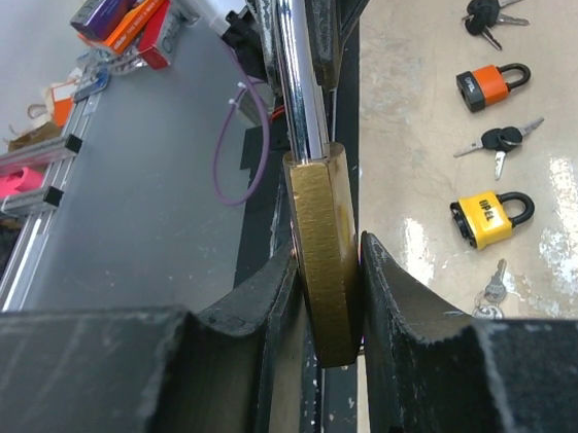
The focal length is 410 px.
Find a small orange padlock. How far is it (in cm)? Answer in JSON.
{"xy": [486, 86], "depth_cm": 42.3}
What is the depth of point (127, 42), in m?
0.718
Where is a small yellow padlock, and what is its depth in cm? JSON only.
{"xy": [489, 219], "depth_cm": 35.6}
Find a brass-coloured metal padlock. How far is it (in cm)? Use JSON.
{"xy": [326, 289], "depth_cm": 10.8}
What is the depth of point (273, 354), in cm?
7.6
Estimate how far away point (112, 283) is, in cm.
54.7
